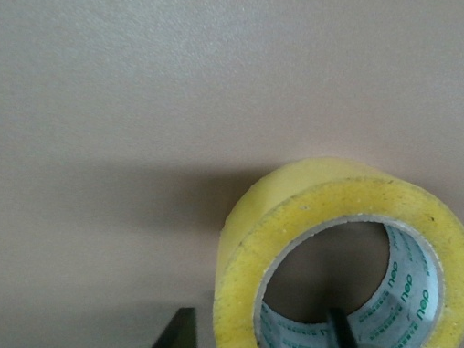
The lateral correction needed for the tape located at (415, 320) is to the right.
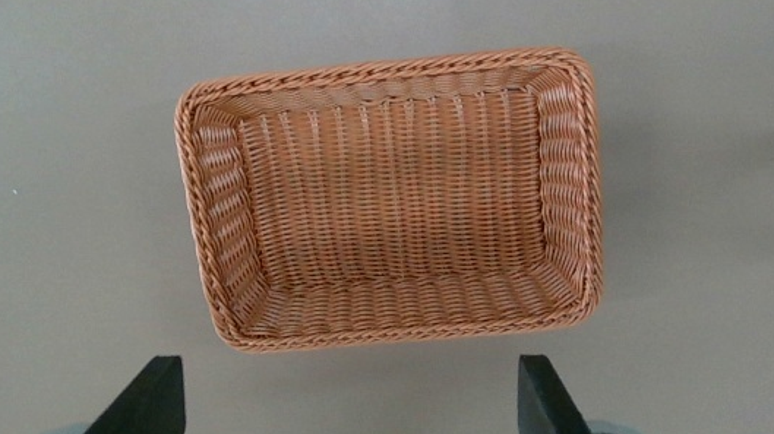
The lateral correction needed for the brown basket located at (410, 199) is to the right.
